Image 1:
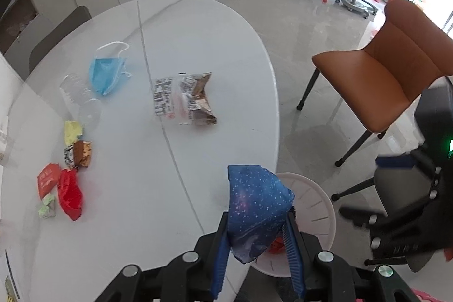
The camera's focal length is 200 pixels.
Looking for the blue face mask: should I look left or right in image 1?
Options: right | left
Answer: left
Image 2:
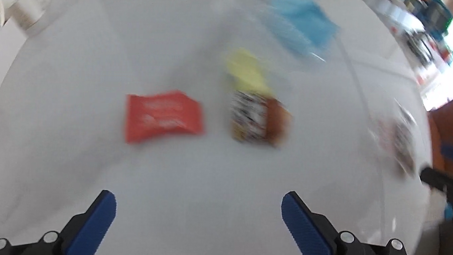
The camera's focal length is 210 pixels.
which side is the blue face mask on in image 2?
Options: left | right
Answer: right
